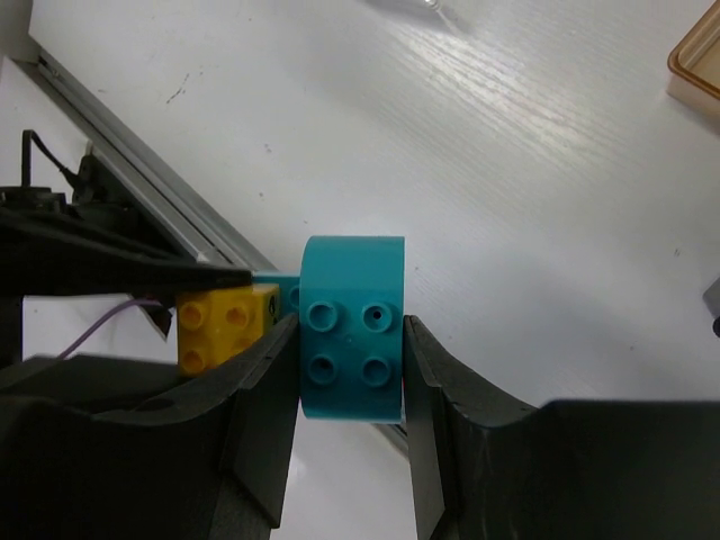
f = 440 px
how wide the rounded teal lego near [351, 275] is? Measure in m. The width of the rounded teal lego near [351, 275] is 0.030 meters.
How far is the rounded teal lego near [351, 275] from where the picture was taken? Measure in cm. The rounded teal lego near [351, 275] is at a depth of 13.2 centimeters.
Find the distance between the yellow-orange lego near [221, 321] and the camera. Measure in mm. Relative to the camera, the yellow-orange lego near [221, 321] sits at a depth of 151 millimeters.
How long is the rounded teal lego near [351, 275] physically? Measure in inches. The true length of the rounded teal lego near [351, 275], not its pixel size, is 2.2 inches.
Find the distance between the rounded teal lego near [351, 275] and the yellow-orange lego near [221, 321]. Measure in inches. The rounded teal lego near [351, 275] and the yellow-orange lego near [221, 321] sit about 2.1 inches from each other.
